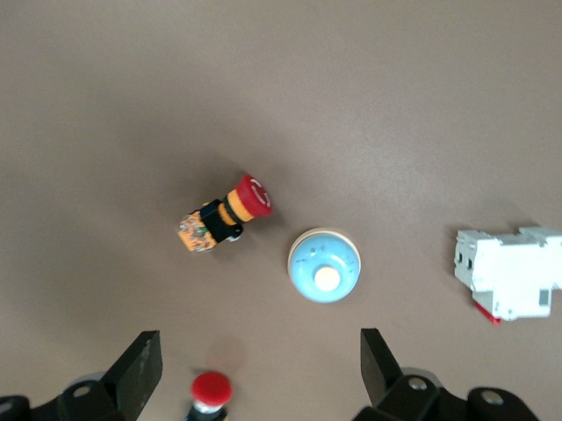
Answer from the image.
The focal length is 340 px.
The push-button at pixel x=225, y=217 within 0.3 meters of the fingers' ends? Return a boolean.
True
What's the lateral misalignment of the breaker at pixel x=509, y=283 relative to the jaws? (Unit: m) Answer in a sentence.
The TCP must translate sideways to align with the breaker at pixel x=509, y=283, by 0.19 meters to the right.
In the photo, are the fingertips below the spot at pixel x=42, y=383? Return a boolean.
False.
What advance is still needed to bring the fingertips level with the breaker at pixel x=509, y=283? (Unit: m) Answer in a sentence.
Moving straight along its axis, the tool tip reaches the level of the breaker at pixel x=509, y=283 after 0.10 meters.
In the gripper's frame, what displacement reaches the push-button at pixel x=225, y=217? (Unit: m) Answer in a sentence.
The hand-frame displacement from the fingertips to the push-button at pixel x=225, y=217 is 0.04 meters to the left, 0.04 meters up and 0.12 meters forward.
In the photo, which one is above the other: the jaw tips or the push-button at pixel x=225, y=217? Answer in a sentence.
In the photo, the push-button at pixel x=225, y=217 is above the jaw tips.
